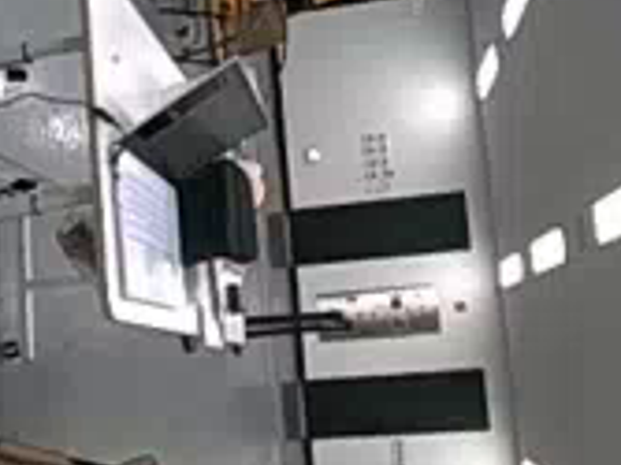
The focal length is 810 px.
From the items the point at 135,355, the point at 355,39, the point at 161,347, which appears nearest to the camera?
the point at 135,355

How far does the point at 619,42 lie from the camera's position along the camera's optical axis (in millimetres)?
5404

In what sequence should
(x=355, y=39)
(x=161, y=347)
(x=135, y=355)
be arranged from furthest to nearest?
(x=355, y=39), (x=161, y=347), (x=135, y=355)

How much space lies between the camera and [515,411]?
30.327ft

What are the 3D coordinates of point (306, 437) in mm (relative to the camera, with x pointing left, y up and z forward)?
(74, -2333, 9189)

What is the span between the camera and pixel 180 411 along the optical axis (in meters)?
4.449

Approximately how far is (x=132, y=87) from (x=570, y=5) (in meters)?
5.512

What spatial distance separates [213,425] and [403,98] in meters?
4.752

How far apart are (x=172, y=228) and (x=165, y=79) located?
34.3cm

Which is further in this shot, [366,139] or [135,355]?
[366,139]

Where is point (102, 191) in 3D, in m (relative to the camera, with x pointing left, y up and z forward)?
(0.313, 0.061, 1.178)

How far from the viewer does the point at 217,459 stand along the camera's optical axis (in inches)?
206.89

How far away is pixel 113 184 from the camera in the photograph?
1.201m

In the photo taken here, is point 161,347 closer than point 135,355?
No

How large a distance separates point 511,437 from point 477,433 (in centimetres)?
36.1

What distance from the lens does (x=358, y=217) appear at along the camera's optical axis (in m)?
8.905

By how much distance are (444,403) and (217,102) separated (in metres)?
8.330

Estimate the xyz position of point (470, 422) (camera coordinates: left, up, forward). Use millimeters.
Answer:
(-1728, -2117, 9221)

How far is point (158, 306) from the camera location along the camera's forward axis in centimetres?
139.9

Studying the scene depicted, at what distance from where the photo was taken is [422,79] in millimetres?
8855

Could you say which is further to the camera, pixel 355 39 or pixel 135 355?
pixel 355 39

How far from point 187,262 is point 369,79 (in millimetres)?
7494

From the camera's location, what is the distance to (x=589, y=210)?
6.214 m
